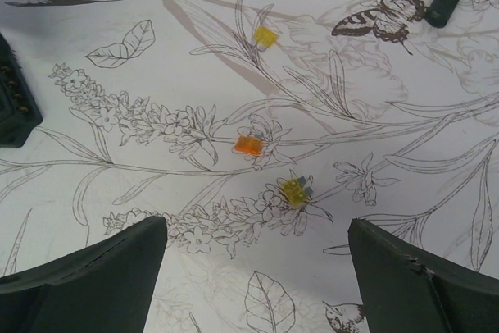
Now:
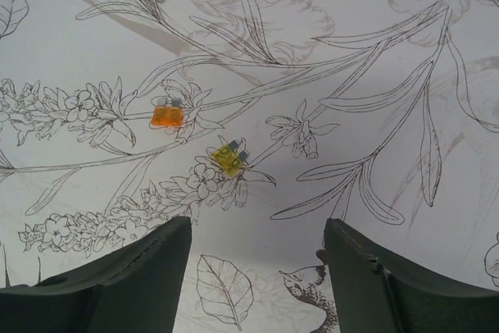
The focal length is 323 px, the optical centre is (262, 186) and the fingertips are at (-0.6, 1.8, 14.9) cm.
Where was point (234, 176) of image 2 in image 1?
[297, 207]
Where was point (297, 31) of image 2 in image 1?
[374, 93]
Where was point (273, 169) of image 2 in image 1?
[333, 208]
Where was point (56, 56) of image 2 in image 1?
[166, 79]
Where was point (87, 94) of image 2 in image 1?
[185, 114]
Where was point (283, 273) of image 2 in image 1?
[326, 304]
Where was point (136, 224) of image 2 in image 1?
[203, 231]
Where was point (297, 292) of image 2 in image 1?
[336, 325]
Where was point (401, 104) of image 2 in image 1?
[460, 173]
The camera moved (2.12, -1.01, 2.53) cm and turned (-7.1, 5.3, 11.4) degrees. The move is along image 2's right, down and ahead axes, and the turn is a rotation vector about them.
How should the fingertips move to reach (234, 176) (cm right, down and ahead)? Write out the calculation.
In image 1: (297, 207)
Lens distortion: small
With the camera's turn undone = (297, 207) rotated by (7.1, -5.3, -11.4) degrees = (267, 163)
Shift in x = 267 - 234 = 33 px
Pixels from centre = 267 - 262 = 5 px
Depth = (focal length · move right - pixels from centre · move ahead) / shift = (323 · 2.12 - 5 · 2.53) / 33 = (684.76 - 12.65) / 33 = 672.11 / 33 = 20.4 cm
Right of the camera = (x - centre x) · depth / focal length = (234 - 262) · 20.4 / 323 = -1.8 cm
Down from the camera = (y - centre y) · depth / focal length = (176 - 186) · 20.4 / 323 = -0.6 cm
Offset = (right, down, depth) - fingertips = (-1.8, -0.6, 20.4) - (-0.6, 1.8, 14.9) = (-1.2, -2.4, 5.5) cm
Is that point where the fingertips would close? no
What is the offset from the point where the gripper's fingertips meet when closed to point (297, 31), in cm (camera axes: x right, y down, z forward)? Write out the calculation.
In image 1: (374, 93)
Lens distortion: small
With the camera's turn undone = (374, 93) rotated by (7.1, -5.3, -11.4) degrees = (321, 33)
Shift in x = 321 - 297 = 24 px
Pixels from centre = 321 - 262 = 59 px
Depth = (focal length · move right - pixels from centre · move ahead) / shift = (323 · 2.12 - 59 · 2.53) / 24 = (684.76 - 149.27) / 24 = 535.49 / 24 = 22.3 cm
Right of the camera = (x - centre x) · depth / focal length = (297 - 262) · 22.3 / 323 = 2.4 cm
Down from the camera = (y - centre y) · depth / focal length = (31 - 186) · 22.3 / 323 = -10.7 cm
Offset = (right, down, depth) - fingertips = (2.4, -10.7, 22.3) - (-0.6, 1.8, 14.9) = (3.0, -12.5, 7.4) cm
Is that point where the fingertips would close? no
